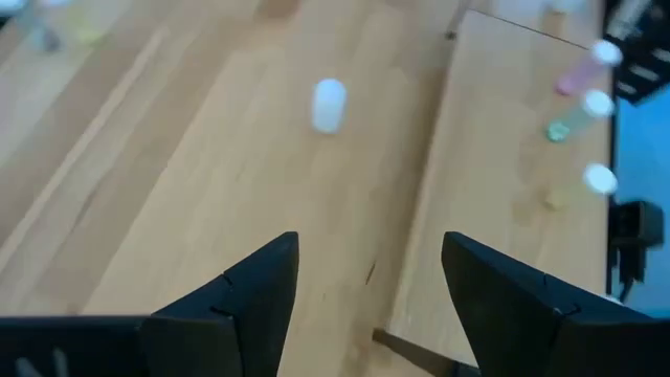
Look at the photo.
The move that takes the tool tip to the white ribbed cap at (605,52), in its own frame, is 261 mm to the right, 72 mm up and 272 mm forward.
